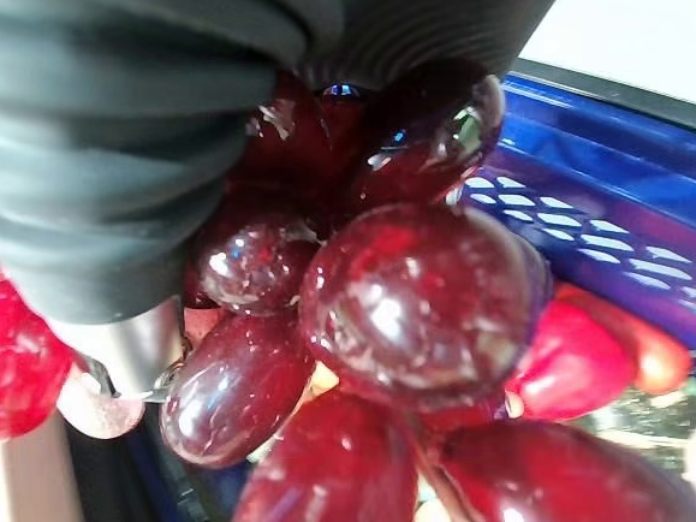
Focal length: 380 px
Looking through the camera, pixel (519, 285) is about 2.6 in away.
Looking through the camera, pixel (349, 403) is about 2.7 in away.
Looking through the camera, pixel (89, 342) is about 2.7 in away.
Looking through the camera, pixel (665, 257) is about 8.8 in away.
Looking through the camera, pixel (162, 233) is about 2.3 in away.
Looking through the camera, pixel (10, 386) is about 3.4 in away.
